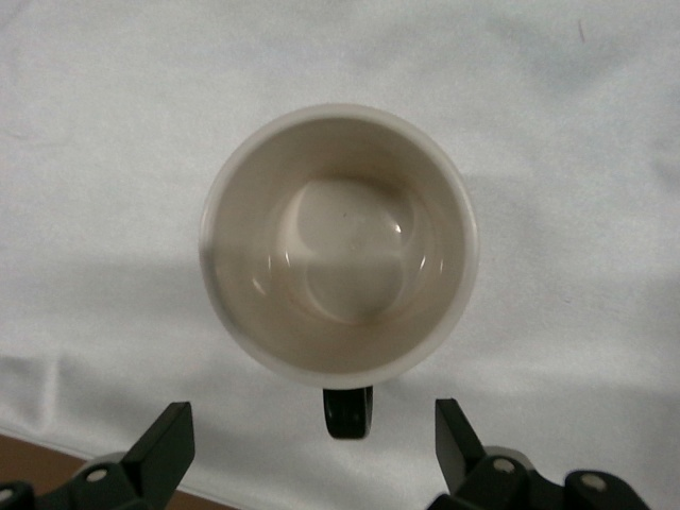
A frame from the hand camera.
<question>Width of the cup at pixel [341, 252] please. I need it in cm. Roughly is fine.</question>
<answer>10 cm</answer>
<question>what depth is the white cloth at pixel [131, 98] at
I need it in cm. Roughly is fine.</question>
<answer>23 cm</answer>
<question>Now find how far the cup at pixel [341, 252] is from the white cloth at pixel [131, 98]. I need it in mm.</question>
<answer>151 mm</answer>
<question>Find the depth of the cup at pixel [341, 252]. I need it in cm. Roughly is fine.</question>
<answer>22 cm</answer>
